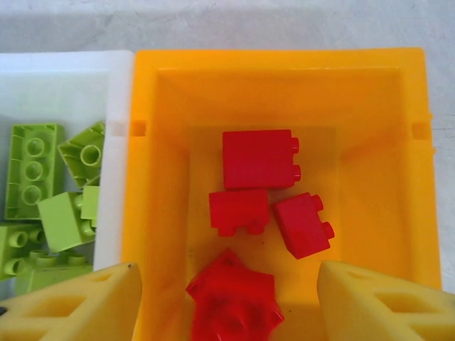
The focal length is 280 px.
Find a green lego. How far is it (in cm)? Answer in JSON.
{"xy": [35, 167], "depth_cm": 18.5}
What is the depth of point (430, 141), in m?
0.11
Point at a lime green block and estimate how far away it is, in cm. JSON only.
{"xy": [67, 231], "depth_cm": 15.6}
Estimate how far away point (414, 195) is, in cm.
10.6
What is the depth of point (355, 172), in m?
0.16
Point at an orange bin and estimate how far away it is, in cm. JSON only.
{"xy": [354, 106], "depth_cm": 14.3}
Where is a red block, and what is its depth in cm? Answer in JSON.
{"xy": [258, 156], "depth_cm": 15.4}
